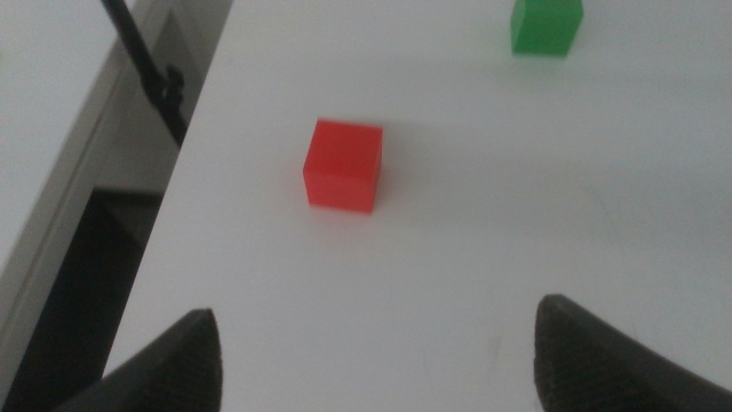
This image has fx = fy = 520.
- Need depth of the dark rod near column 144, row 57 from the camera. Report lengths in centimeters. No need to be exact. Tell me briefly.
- Along the camera's viewing axis, the dark rod near column 144, row 57 is 49 centimeters out.
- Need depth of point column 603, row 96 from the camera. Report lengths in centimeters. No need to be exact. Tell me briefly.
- Along the camera's viewing axis, point column 603, row 96 is 44 centimeters out.
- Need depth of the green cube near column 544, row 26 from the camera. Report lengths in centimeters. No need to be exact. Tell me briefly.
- Along the camera's viewing axis, the green cube near column 544, row 26 is 45 centimeters out.
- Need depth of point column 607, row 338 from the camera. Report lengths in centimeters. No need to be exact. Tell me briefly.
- Along the camera's viewing axis, point column 607, row 338 is 9 centimeters out.
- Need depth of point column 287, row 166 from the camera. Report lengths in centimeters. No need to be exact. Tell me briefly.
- Along the camera's viewing axis, point column 287, row 166 is 42 centimeters out.
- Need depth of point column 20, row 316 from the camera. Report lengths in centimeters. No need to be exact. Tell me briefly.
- Along the camera's viewing axis, point column 20, row 316 is 38 centimeters out.
